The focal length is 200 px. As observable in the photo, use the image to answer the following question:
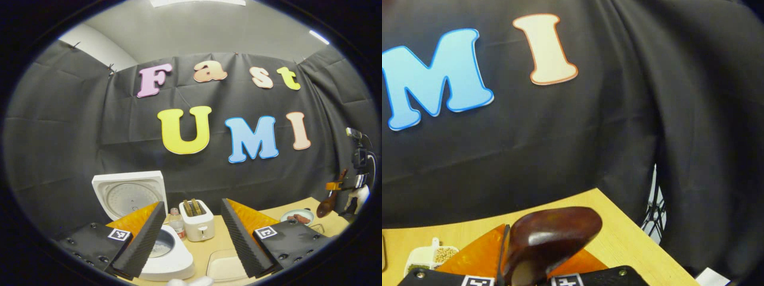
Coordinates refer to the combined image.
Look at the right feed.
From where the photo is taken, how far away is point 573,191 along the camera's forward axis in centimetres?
69.1

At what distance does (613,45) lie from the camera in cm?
62.5

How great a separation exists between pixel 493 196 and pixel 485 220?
4.62 inches

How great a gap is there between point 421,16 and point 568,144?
2.236 ft

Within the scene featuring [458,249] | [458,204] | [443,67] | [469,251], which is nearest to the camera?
[469,251]

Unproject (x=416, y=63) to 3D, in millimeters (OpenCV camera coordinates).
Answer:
(-418, -269, 363)

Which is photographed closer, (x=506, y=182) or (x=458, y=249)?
(x=458, y=249)

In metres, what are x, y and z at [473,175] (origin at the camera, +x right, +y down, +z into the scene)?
(-0.304, 0.117, 0.527)

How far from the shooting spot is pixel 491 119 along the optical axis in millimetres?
515

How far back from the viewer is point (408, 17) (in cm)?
29.1

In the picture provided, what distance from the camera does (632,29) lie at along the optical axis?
0.575 metres

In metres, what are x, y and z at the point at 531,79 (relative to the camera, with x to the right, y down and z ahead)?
(-0.114, -0.215, 0.537)

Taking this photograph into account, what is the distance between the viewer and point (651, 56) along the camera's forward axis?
570 mm

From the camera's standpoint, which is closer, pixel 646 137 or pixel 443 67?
pixel 443 67

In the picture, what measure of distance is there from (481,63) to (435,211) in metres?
0.573

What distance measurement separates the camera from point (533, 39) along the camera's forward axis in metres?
0.507

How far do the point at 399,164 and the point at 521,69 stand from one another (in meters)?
0.508

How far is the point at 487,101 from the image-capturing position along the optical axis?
498 millimetres

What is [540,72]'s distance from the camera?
543 millimetres

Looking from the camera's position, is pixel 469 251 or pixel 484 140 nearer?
pixel 469 251

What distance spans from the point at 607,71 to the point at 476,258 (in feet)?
2.238

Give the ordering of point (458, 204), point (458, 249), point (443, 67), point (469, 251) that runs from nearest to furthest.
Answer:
1. point (469, 251)
2. point (458, 249)
3. point (443, 67)
4. point (458, 204)

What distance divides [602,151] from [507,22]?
581 millimetres
